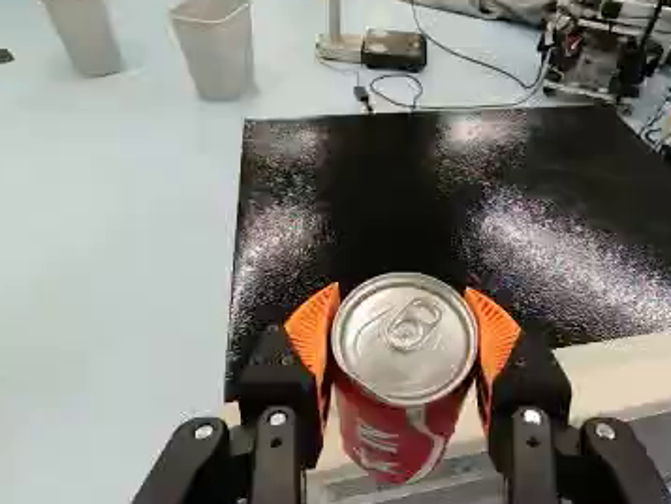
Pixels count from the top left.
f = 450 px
Checking: how far is the fridge at <465, 226> from my camera right now? I need it in centimeters.

40

I wonder if the surface at <126, 375> is further away from the camera than the surface at <446, 100>. (Y/N)

N

Report the depth value at the surface at <525, 6>. I need it in centimeters.

276

What's the 3D distance the surface at <320, 397> to the surface at <446, 100>? I need it in centimeters.

227

How far from the camera would you say the surface at <320, 397> is? I need it in centimeters.

15

Tell me how far into the scene the surface at <143, 141> sits, measured from the camera. I need it in centimeters.

194

Compute the norm of the vector from the fridge at <465, 226> to the surface at <126, 375>. I need it in centimeters.

109

Check which of the surface at <36, 472> and the surface at <106, 252> is farther from the camera.

surface at <106, 252>

